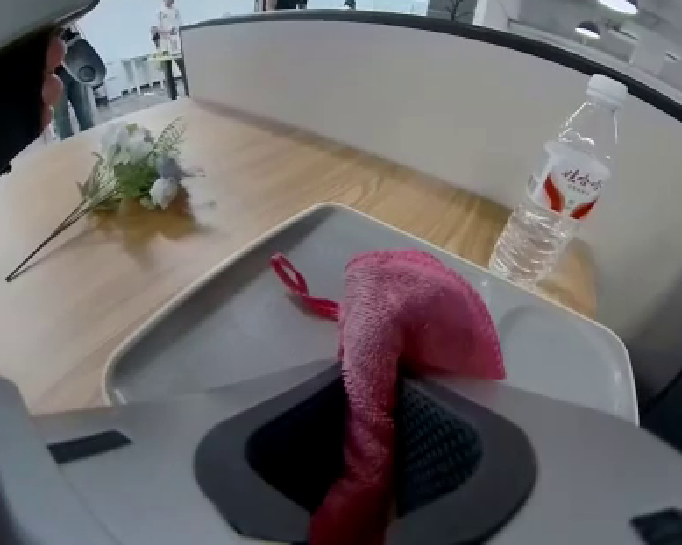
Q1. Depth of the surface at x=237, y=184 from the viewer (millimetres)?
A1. 387 mm

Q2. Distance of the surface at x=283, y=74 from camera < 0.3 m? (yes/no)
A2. No

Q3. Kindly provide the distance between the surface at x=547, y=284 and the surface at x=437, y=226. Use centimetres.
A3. 16.3 cm

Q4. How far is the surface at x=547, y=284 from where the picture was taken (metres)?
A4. 0.272 m

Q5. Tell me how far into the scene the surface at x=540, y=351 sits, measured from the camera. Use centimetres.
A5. 13.1 cm

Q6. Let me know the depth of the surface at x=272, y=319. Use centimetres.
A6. 14.9 cm

